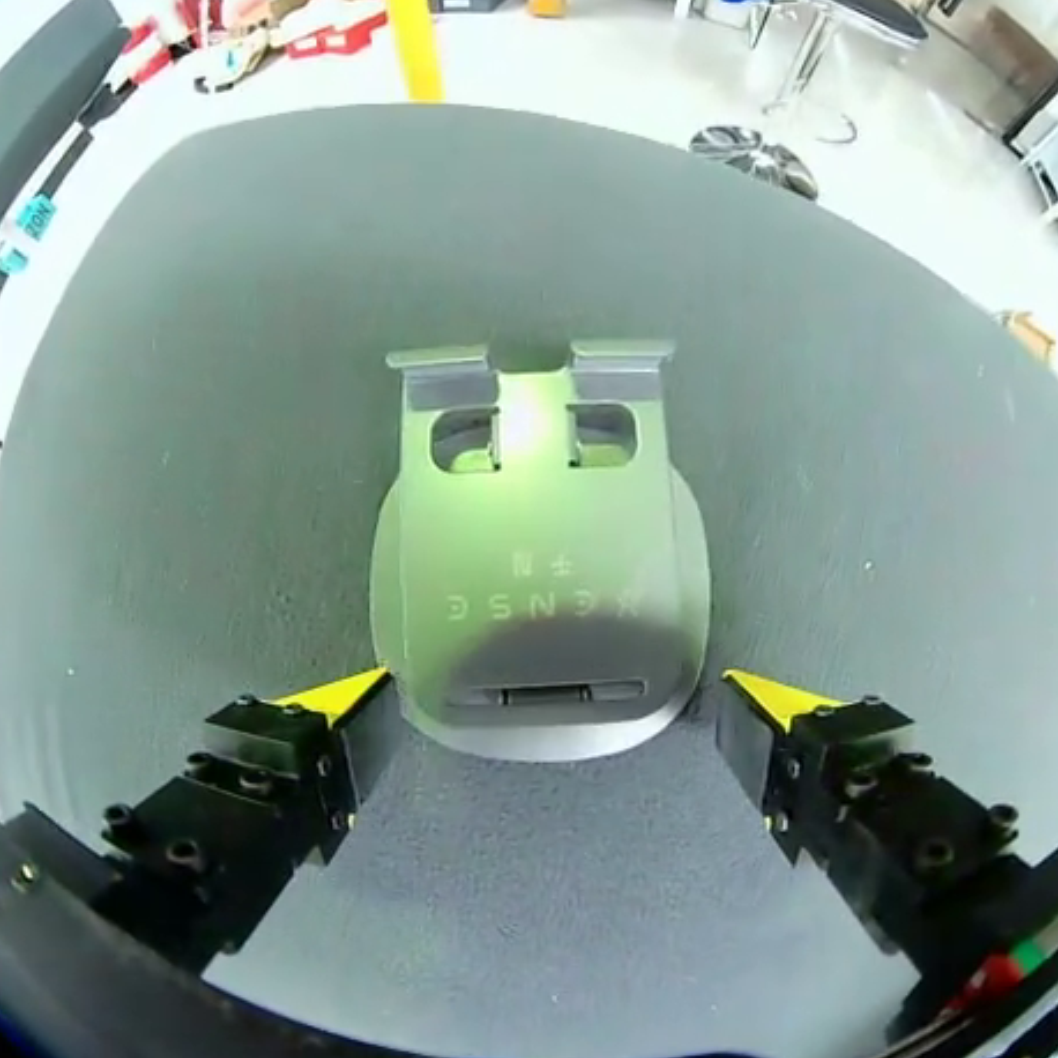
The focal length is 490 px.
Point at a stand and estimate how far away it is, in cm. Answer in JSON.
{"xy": [539, 550], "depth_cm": 9.9}
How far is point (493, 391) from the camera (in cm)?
10.3
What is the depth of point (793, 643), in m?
0.117
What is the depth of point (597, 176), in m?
0.133
